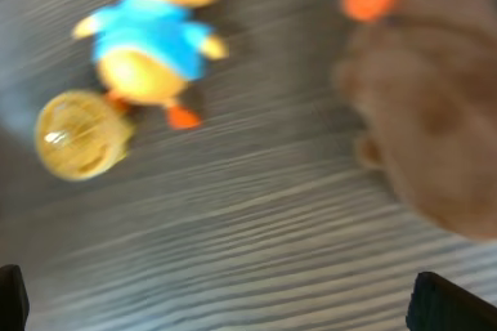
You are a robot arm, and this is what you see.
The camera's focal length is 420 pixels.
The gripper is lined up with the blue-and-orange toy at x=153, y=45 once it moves 3.6 cm to the left and 2.6 cm up.
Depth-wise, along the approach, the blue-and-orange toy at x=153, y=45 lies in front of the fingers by 13.1 cm.
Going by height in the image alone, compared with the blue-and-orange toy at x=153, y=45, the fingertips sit lower.
